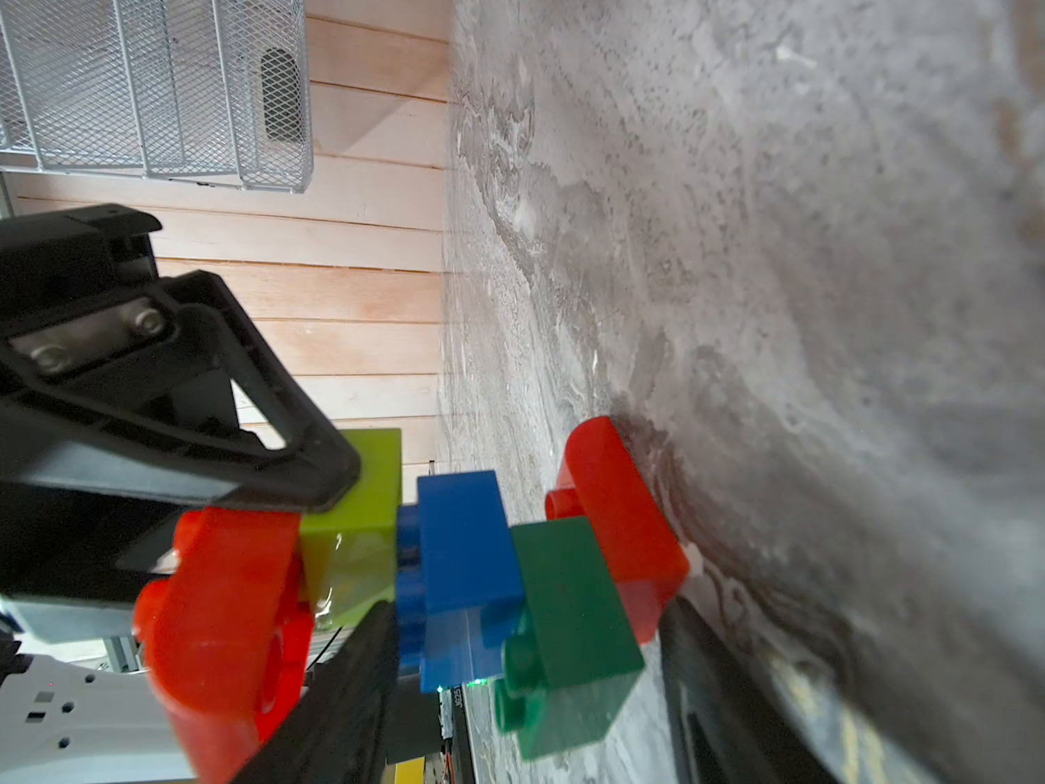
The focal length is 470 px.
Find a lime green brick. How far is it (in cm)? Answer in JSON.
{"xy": [346, 539], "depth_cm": 9.5}
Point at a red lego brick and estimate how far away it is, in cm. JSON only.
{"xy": [600, 486], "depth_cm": 11.5}
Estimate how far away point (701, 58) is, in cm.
9.5
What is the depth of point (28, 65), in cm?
34.9
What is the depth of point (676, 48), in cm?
10.4
